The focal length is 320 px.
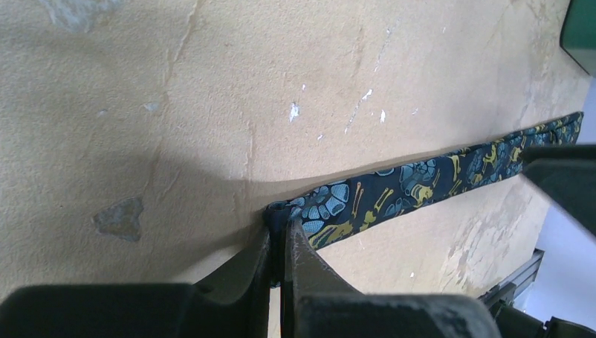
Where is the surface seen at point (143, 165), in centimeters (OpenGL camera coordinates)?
(-5.5, 0.1, -11.4)

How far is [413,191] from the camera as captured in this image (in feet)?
0.75

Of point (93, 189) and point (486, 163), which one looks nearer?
point (93, 189)

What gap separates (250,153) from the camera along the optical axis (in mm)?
142

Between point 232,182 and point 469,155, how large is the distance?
224 millimetres

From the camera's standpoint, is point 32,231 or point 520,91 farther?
point 520,91

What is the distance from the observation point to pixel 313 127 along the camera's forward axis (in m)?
0.16

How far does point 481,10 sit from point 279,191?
0.715 feet

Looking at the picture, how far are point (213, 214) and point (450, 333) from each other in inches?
4.67

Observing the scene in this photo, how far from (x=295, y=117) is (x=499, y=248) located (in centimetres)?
45.0

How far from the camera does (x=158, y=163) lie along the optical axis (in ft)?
0.38

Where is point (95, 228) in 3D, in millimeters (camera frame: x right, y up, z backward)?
(-69, -20, -109)

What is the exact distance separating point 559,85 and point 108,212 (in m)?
0.56

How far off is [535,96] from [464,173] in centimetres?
20.6

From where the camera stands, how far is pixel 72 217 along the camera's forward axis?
103 millimetres

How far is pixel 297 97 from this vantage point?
15.1 centimetres

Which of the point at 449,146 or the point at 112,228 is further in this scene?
the point at 449,146

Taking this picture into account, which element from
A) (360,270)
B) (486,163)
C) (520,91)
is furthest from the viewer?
(520,91)

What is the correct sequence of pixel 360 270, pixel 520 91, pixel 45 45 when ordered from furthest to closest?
pixel 520 91 → pixel 360 270 → pixel 45 45

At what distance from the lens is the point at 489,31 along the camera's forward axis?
26.1cm

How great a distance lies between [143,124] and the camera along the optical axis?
0.363 feet

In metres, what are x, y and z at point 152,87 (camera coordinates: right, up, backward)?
(-0.050, 0.028, -0.109)

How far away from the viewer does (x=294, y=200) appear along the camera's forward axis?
16.2 cm
